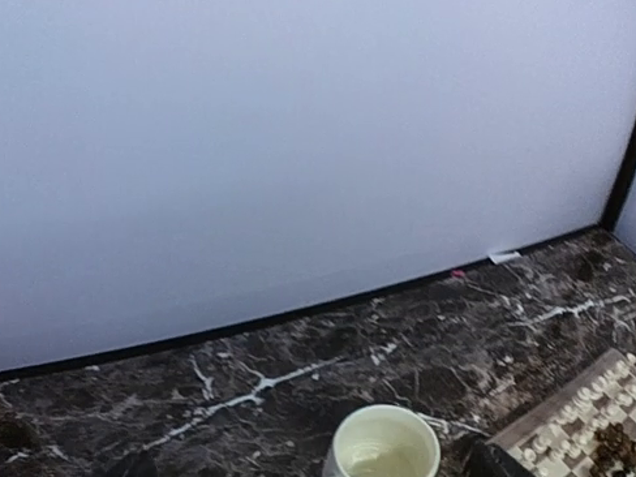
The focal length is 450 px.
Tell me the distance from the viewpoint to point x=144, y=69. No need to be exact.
38 cm.
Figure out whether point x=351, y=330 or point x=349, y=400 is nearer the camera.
Point x=349, y=400.
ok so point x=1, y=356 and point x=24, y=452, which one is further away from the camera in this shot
Point x=1, y=356.
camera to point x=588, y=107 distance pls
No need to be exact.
65 cm.
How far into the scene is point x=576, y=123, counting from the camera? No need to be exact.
66 cm.
